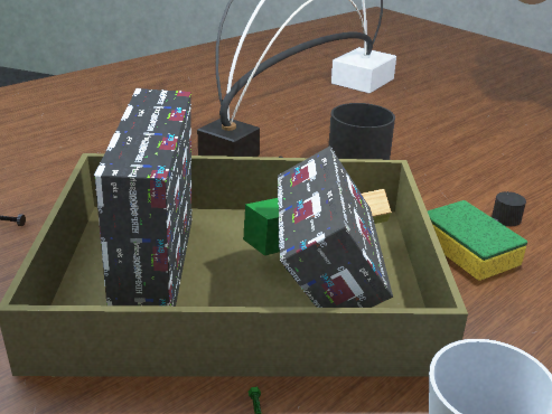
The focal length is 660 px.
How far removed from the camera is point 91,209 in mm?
830

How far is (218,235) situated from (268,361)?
0.239m

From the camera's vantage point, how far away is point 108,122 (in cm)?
108.4

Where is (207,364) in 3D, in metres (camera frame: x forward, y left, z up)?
(0.591, 0.061, -0.141)

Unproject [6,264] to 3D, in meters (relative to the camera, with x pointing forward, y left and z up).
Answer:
(0.740, 0.298, -0.064)

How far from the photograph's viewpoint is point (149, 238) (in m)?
0.589

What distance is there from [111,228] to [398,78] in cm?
87.0

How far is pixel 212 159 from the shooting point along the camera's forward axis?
0.813m

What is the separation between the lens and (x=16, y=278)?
0.596 m

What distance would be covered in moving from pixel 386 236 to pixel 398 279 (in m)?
0.087

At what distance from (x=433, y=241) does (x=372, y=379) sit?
15.8cm

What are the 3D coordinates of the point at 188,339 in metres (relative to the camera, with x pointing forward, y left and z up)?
(0.576, 0.076, -0.116)

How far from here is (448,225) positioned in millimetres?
768

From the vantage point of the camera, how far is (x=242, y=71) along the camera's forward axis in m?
1.323

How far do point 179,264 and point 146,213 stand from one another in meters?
0.136

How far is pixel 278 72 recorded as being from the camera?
52.12 inches

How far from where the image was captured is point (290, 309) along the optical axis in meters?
0.566

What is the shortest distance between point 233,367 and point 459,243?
308 millimetres
